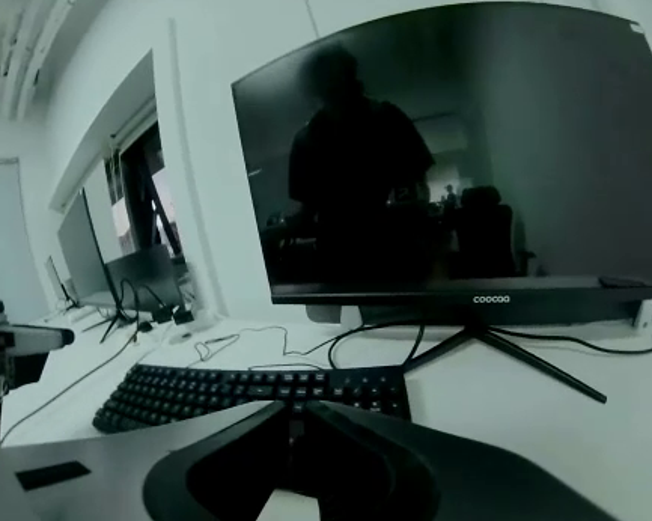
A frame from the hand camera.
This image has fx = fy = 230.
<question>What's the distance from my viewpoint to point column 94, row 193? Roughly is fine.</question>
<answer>113 centimeters</answer>
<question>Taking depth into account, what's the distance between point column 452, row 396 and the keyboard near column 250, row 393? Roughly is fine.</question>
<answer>25 centimeters</answer>
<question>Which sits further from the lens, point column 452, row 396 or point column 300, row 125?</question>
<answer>point column 300, row 125</answer>
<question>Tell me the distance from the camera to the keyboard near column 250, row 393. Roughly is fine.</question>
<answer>23 centimeters</answer>
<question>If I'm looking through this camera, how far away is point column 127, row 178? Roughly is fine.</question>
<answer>107 centimeters</answer>
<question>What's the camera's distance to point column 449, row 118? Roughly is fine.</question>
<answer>23 centimeters</answer>
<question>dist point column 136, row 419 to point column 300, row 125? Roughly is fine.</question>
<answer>44 centimeters</answer>
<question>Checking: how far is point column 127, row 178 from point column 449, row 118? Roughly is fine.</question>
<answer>161 centimeters</answer>
